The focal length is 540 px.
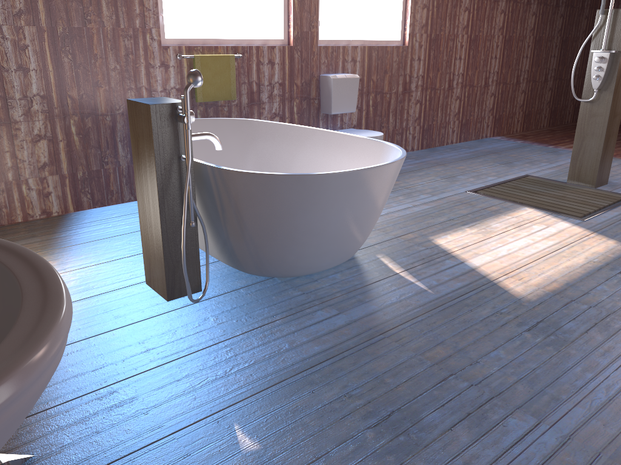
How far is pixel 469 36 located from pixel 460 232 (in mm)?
3672

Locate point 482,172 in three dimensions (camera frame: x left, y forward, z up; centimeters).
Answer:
(-170, 531, 60)

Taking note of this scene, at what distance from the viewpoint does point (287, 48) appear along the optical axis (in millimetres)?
4803

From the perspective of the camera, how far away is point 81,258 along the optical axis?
124 inches

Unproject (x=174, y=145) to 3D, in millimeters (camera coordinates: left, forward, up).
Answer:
(620, 2450, 399)

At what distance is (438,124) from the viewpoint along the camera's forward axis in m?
6.44

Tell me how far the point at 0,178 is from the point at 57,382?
2180 mm

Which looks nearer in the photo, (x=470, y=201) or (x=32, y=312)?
(x=32, y=312)

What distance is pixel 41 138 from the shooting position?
147 inches

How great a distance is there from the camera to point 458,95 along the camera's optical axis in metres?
6.53

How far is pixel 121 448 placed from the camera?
170 centimetres

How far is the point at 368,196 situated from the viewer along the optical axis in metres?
2.69

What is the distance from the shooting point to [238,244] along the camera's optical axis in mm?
2752

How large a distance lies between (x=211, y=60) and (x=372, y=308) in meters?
2.64

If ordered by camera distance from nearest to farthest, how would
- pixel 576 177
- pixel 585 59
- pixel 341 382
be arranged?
pixel 341 382 < pixel 576 177 < pixel 585 59

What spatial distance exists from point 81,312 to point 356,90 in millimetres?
3554

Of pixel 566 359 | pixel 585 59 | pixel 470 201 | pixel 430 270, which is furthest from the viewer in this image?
pixel 585 59

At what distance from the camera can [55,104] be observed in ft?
12.2

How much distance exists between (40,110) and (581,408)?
11.9ft

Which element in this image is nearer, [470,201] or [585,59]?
[470,201]

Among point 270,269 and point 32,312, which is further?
point 270,269

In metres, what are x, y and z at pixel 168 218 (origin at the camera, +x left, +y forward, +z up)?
(0.67, 2.53, 0.07)

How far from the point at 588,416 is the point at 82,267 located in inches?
102
